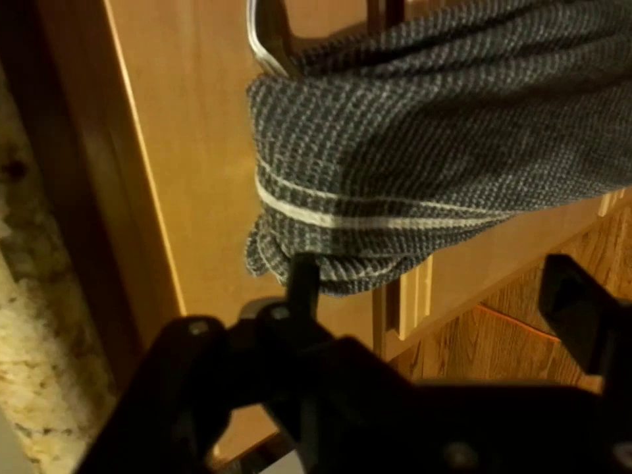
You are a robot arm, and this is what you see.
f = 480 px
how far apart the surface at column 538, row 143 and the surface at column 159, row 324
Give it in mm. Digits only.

182

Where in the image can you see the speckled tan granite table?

column 4, row 264

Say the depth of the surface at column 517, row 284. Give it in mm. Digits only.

1133

